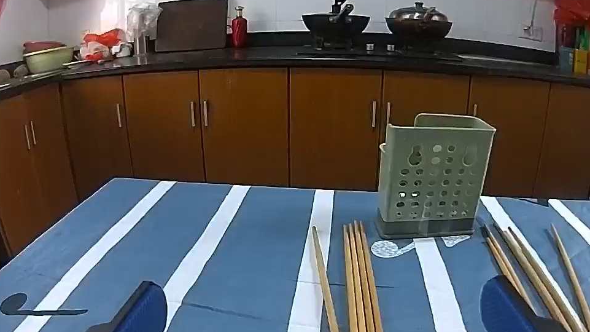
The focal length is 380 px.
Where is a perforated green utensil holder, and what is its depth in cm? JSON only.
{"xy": [436, 161], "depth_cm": 43.0}
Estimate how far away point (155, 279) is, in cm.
36.4
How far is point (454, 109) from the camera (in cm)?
153.7
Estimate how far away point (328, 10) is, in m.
1.923
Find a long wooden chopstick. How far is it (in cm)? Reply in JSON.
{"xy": [323, 280], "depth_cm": 38.2}
